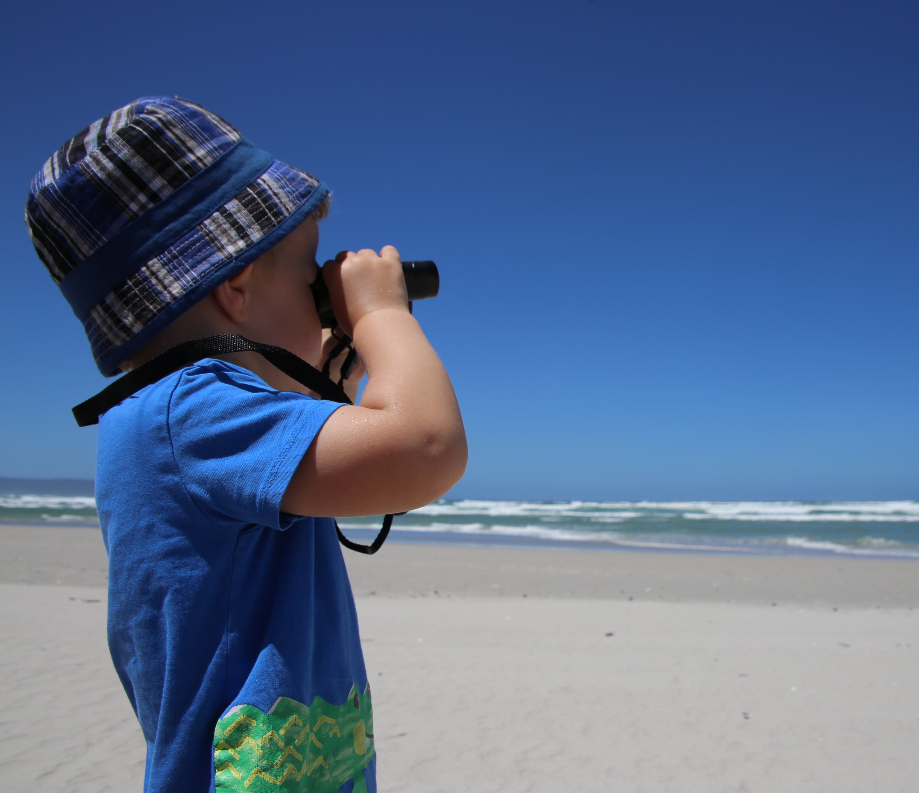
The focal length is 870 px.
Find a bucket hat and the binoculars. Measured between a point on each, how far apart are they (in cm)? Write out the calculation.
Bucket hat: at (158, 218), depth ≈ 58.9 cm
Binoculars: at (414, 285), depth ≈ 69.0 cm
Difference across the image ≈ 17.1 cm
Depth difference = 69.0 - 58.9 = 10.1 cm
Distance = √(difference across the image² + depth difference²) = √(17.1² + 10.1²) = 19.9 cm
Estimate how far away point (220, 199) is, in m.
0.604
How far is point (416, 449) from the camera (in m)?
0.531
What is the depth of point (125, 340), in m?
0.594
